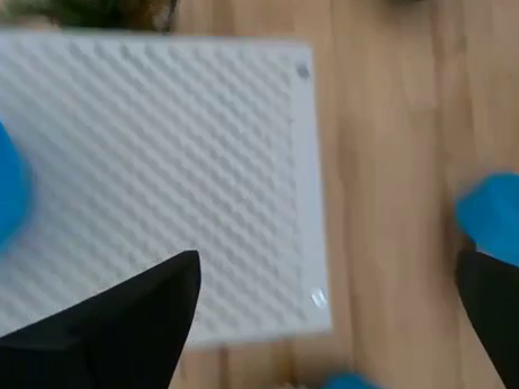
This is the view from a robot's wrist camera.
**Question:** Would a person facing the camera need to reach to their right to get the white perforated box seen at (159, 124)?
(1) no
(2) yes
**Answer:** 2

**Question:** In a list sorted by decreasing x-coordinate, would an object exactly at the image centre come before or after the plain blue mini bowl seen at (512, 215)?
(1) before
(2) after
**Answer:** 2

